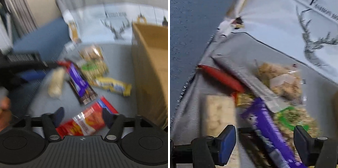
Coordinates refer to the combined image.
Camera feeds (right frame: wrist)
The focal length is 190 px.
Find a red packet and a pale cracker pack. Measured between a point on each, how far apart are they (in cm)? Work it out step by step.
Red packet: at (222, 76), depth ≈ 28.9 cm
Pale cracker pack: at (219, 117), depth ≈ 23.0 cm
Offset across the image ≈ 5.4 cm
Depth offset = 28.9 − 23.0 = 5.9 cm
Distance = √(offset across the image² + depth offset²) = √(5.4² + 5.9²) = 8.0 cm
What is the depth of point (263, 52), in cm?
42.4
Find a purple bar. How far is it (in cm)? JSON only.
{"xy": [268, 135], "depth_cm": 23.4}
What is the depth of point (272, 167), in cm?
22.6
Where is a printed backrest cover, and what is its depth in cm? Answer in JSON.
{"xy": [322, 15], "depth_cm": 54.7}
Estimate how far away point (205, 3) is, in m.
0.191
